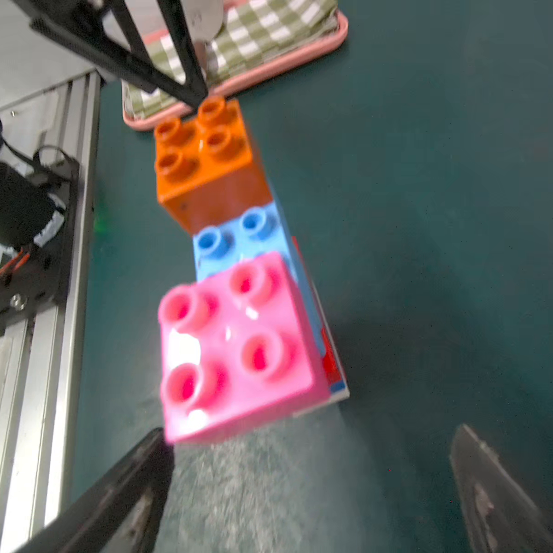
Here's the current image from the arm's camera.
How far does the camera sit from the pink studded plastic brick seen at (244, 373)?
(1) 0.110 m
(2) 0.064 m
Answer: (2)
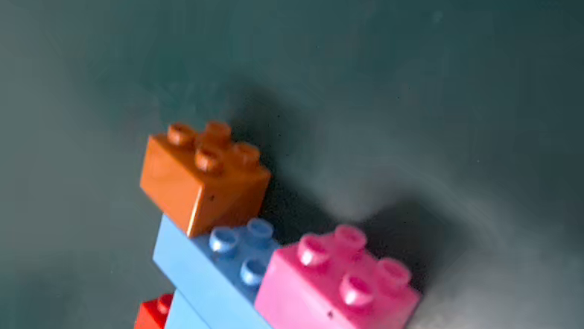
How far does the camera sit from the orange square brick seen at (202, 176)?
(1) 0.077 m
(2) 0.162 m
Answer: (2)
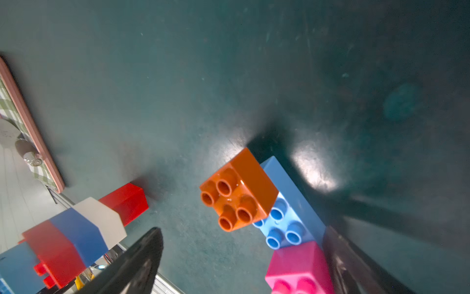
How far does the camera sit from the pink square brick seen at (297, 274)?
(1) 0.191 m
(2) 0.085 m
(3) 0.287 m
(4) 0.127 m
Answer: (2)
